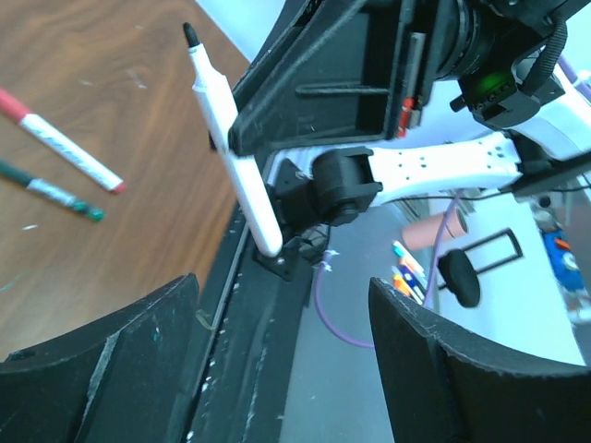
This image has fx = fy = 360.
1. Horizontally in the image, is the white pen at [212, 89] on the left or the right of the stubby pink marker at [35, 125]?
Right.
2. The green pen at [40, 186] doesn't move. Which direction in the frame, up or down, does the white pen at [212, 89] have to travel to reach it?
Down.
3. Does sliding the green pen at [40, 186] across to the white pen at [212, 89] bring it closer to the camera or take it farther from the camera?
Closer.
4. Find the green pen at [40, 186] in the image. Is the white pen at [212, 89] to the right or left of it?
Right.
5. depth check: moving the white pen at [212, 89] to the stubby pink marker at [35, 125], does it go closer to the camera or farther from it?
Farther.
